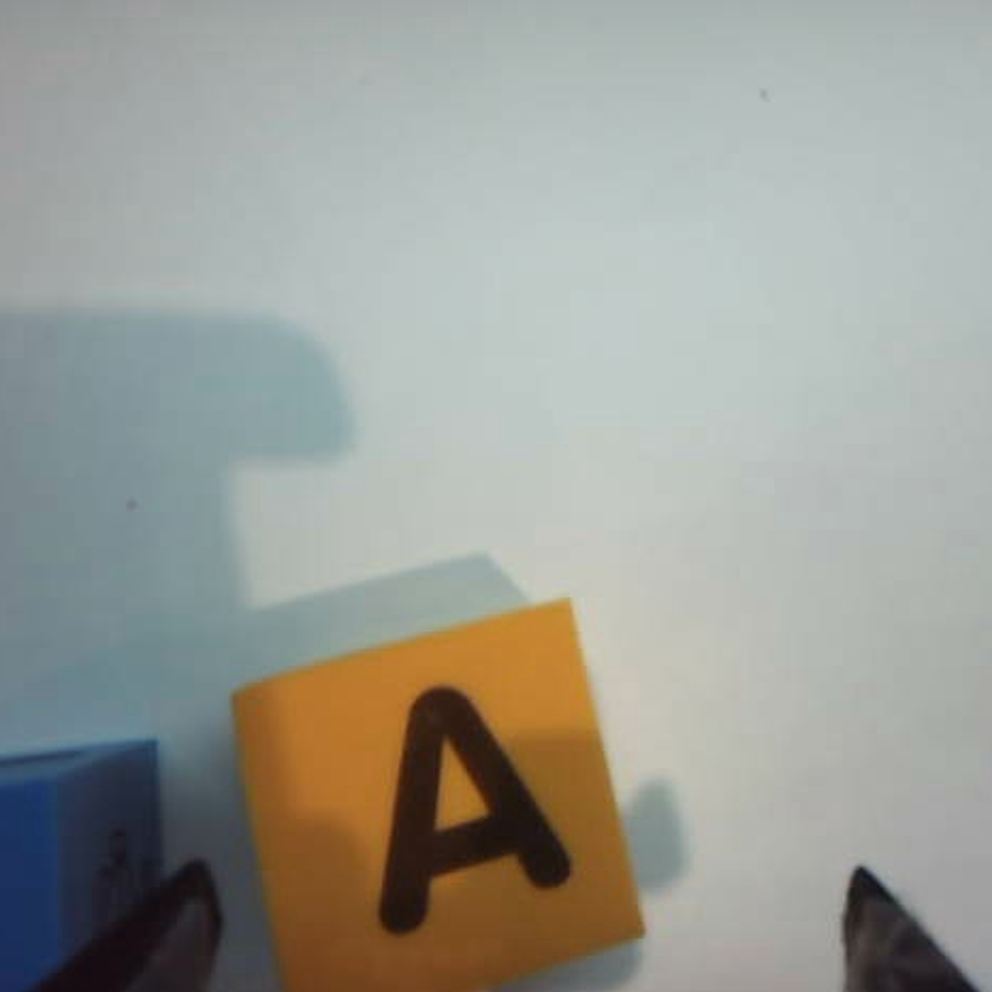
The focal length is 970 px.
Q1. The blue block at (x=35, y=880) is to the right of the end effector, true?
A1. no

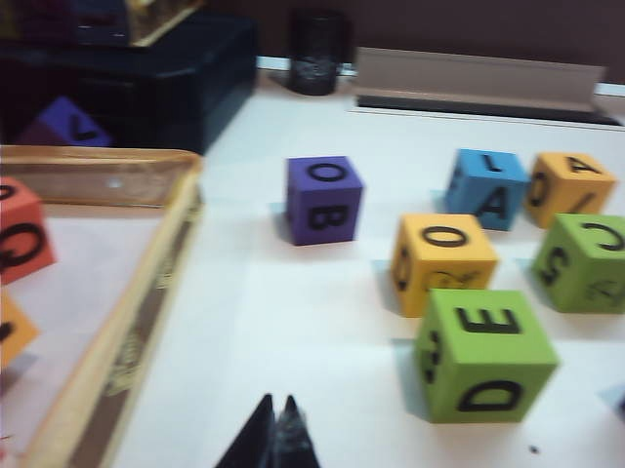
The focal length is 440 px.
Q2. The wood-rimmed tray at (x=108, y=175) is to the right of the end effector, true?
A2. no

